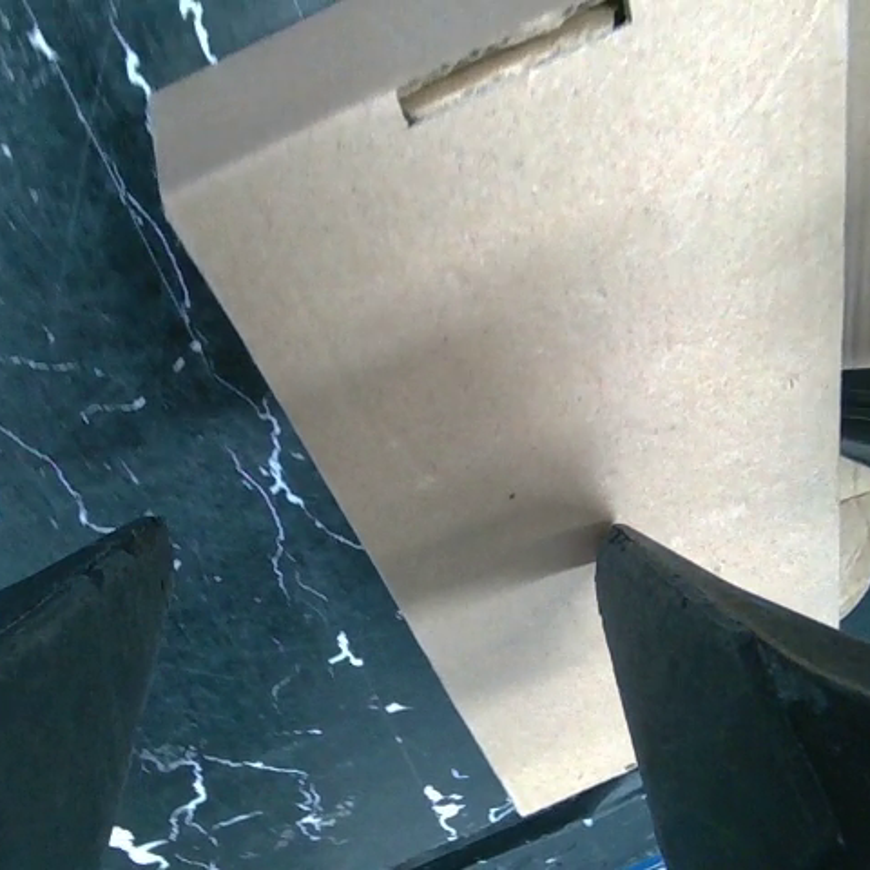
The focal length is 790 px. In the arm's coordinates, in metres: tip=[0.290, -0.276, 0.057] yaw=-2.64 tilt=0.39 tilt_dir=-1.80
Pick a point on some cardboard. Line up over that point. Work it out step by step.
Cardboard: pixel (506, 191)
Where the gripper would land: (381, 535)
Offset right in the image ≈ 0.013 m
Offset up in the image ≈ 0.068 m
Image right, in the arm's axes = (cos(yaw), sin(yaw)) = (cos(-2.64), sin(-2.64)) = (-0.877, -0.481)
Image up, in the arm's axes = (-sin(yaw), cos(yaw)) = (0.481, -0.877)
Move = offset right · image right + offset up · image up = 0.013 · (-0.877, -0.481) + 0.068 · (0.481, -0.877) = (0.021, -0.066) m
New position = tip + move = (0.290, -0.276) + (0.021, -0.066) = (0.311, -0.342) m
Distance to move = √(0.021² + (-0.066)²) = 0.069 m
Lined up already (within 0.02 m)? 0.069 ≥ 0.02, so no
